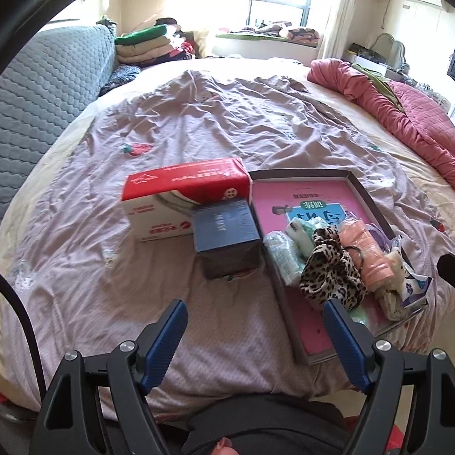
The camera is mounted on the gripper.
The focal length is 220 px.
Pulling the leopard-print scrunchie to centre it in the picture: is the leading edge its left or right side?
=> left
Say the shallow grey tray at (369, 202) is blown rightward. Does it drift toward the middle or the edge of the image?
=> the edge
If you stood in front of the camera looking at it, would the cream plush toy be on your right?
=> no
